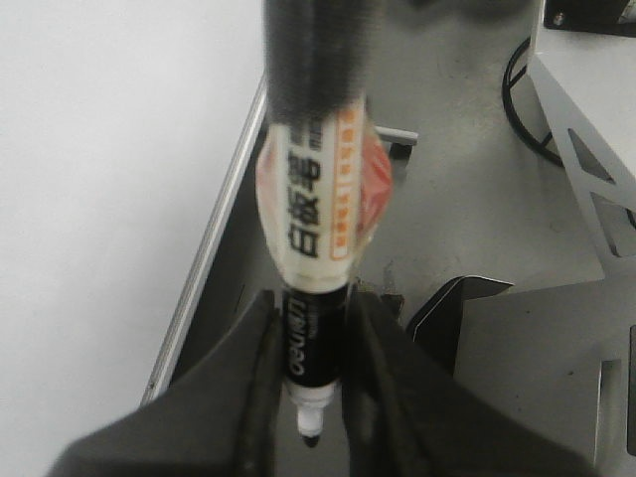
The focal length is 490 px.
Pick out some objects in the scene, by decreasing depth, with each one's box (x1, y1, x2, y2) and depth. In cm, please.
- black cable: [501, 38, 563, 168], 131.0 cm
- white metal frame: [529, 0, 636, 275], 38.5 cm

